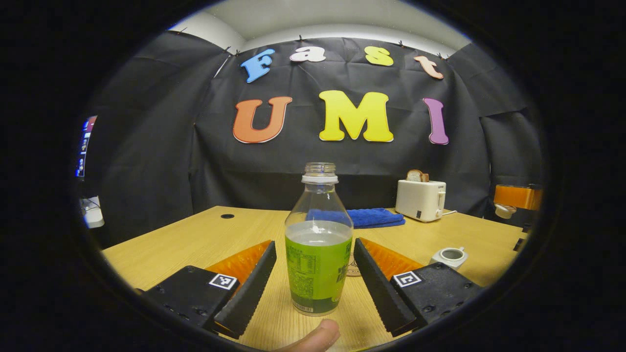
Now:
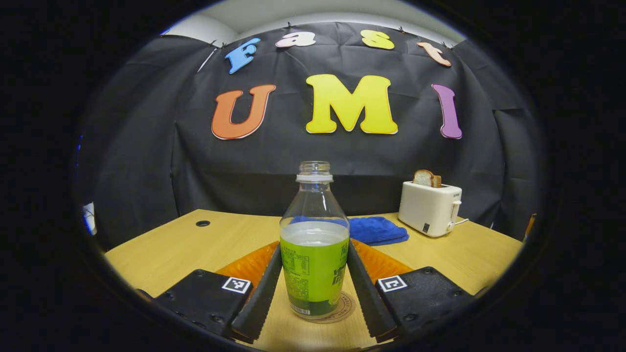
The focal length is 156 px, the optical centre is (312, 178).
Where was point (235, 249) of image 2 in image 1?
[267, 232]
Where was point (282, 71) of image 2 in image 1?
[297, 84]
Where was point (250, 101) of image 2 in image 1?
[270, 110]
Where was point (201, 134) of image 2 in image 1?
[222, 137]
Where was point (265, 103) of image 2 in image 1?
[283, 113]
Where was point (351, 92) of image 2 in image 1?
[356, 106]
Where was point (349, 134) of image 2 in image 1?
[355, 142]
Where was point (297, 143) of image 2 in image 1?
[311, 148]
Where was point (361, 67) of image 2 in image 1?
[364, 84]
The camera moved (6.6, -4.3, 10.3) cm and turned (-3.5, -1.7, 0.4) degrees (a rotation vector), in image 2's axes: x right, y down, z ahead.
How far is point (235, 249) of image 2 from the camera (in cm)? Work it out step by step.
In image 1: (267, 232)
Lens distortion: too large to triangulate
Estimated depth ≈ 28.9 cm
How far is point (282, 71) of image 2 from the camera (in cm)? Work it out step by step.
In image 1: (297, 84)
Lens distortion: too large to triangulate
Estimated depth ≈ 50.6 cm
